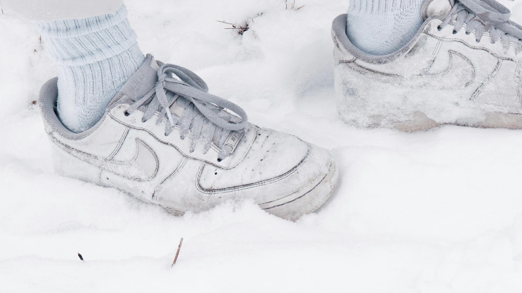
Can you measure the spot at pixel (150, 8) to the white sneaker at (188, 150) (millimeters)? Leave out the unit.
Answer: 347
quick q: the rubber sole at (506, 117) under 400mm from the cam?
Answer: no
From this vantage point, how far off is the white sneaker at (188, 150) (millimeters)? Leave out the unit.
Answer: 877
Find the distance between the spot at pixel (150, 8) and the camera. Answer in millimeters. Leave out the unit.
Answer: 1174
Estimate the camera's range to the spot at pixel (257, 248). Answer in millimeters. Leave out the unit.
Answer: 818
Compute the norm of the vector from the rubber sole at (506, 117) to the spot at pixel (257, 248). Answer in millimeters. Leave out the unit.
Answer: 302
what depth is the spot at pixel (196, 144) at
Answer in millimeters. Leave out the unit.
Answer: 881
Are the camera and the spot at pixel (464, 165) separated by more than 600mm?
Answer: yes
